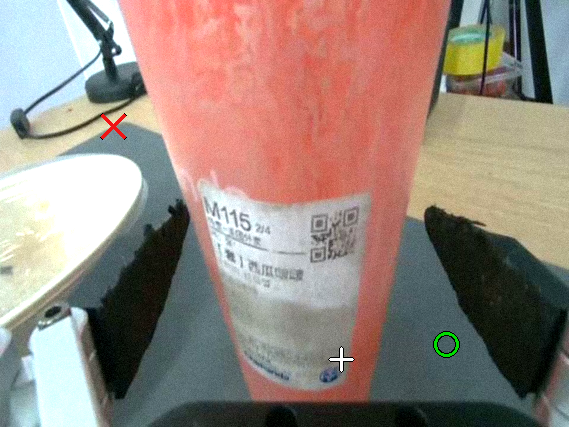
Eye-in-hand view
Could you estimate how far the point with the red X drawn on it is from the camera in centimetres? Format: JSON {"value_cm": 49}
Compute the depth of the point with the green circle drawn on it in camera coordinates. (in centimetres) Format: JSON {"value_cm": 17}
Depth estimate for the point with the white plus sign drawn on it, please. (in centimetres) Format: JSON {"value_cm": 9}
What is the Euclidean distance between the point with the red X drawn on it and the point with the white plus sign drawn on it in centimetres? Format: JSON {"value_cm": 52}
